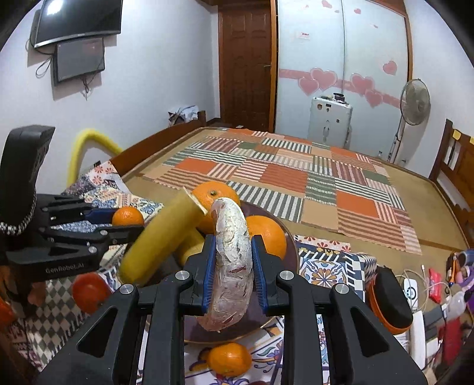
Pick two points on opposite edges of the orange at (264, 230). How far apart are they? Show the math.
Actual span ≈ 5.0 cm
Edge pixels: (247, 216), (286, 249)
Span in pixels = sqrt((286 - 247)^2 + (249 - 216)^2) = 51 px
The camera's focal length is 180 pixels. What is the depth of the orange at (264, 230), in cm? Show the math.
Depth = focal length * actual span / span in pixels = 180 * 5.0 / 51 = 17.6 cm
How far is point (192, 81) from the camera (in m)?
1.947
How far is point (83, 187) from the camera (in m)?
0.528
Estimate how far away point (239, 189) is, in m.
0.655
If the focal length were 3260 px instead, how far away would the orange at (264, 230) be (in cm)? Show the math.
Depth = focal length * actual span / span in pixels = 3260 * 5.0 / 51 = 319.6 cm
